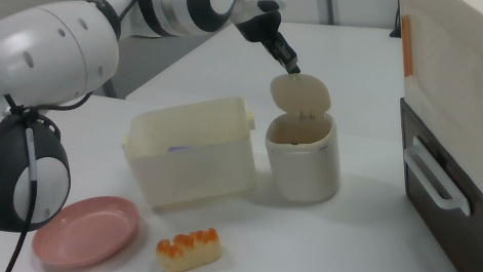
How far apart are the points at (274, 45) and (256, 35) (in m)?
0.04
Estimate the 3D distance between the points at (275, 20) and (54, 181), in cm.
52.3
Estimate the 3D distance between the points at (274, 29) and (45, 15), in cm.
43.2
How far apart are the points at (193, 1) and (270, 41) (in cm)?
21.0
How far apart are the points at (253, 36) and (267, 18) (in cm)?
3.8
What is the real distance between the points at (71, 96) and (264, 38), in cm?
41.0
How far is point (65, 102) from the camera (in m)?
0.70
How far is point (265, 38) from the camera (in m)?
1.04
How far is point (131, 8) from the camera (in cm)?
90.5
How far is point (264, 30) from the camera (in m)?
1.03
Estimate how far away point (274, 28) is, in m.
1.03
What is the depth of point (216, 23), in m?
0.90
